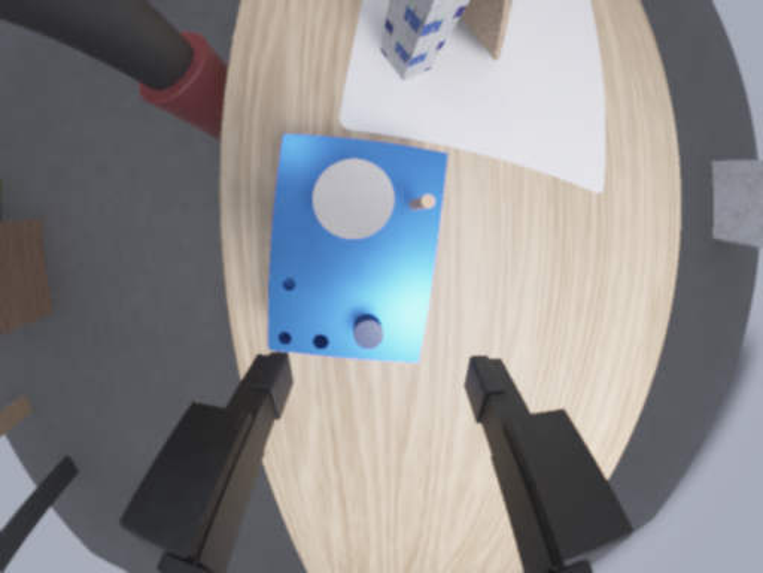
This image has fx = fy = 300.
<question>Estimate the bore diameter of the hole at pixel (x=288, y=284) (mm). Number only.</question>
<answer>10</answer>
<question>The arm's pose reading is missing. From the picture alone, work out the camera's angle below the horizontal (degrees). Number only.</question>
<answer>77</answer>
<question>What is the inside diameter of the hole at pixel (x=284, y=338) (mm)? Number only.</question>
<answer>11</answer>
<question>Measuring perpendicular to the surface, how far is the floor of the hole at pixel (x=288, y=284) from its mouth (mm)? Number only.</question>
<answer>12</answer>
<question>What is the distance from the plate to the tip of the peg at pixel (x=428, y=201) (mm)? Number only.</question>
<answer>42</answer>
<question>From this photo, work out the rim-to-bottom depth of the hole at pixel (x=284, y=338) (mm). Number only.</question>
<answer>18</answer>
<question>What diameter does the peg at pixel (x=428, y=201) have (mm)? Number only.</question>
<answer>8</answer>
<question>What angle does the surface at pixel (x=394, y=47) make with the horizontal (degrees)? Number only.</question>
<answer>90</answer>
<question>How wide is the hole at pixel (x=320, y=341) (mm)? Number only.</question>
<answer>13</answer>
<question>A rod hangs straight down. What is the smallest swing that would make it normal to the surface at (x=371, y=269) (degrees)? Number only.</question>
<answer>0</answer>
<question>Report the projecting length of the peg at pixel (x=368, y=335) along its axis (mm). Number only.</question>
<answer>17</answer>
